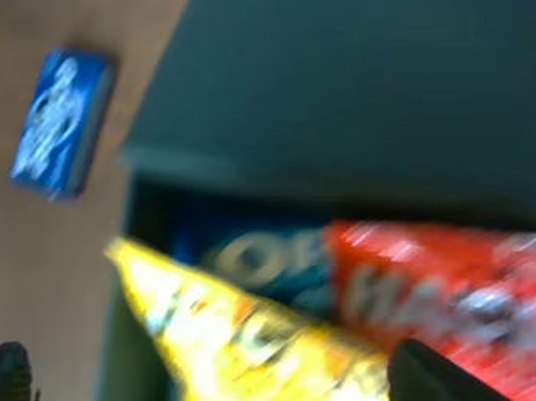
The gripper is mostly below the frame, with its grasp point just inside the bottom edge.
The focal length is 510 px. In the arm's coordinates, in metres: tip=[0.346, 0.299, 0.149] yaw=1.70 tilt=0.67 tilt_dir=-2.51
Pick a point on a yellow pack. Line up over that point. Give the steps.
Yellow pack: pixel (286, 386)
Going straight down, the gripper lands at: (288, 333)
Offset right in the image: about -0.002 m
Offset up in the image: about -0.017 m
Image right, in the arm's axes = (cos(yaw), sin(yaw)) = (cos(1.70), sin(1.70)) = (-0.129, 0.992)
Image up, in the arm's axes = (-sin(yaw), cos(yaw)) = (-0.992, -0.129)
Move = offset right * image right + offset up * image up = -0.002 * (-0.129, 0.992) + (-0.017) * (-0.992, -0.129) = (0.017, 0.000) m
Goal = tip + move = (0.346, 0.299) + (0.017, 0.000) = (0.363, 0.299) m
Length of the move = sqrt(0.017^2 + 0.000^2) = 0.017 m
Already lined up (within 0.02 m)? 0.017 < 0.02, so yes
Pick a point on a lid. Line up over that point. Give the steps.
Lid: pixel (433, 62)
Going straight down, the gripper lands at: (288, 333)
Offset right in the image: about 0.048 m
Offset up in the image: about 0.094 m
Image right, in the arm's axes = (cos(yaw), sin(yaw)) = (cos(1.70), sin(1.70)) = (-0.129, 0.992)
Image up, in the arm's axes = (-sin(yaw), cos(yaw)) = (-0.992, -0.129)
Move = offset right * image right + offset up * image up = 0.048 * (-0.129, 0.992) + 0.094 * (-0.992, -0.129) = (-0.099, 0.035) m
Goal = tip + move = (0.346, 0.299) + (-0.099, 0.035) = (0.247, 0.334) m
Length of the move = sqrt((-0.099)^2 + 0.035^2) = 0.105 m
Already lined up (within 0.02 m)? 0.105 >= 0.02, so no
